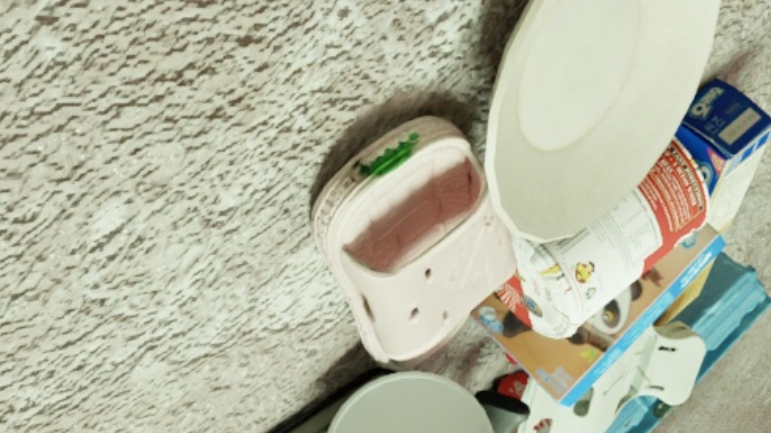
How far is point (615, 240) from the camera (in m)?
0.810
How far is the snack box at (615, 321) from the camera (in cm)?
93.4
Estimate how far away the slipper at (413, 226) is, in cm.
76.8
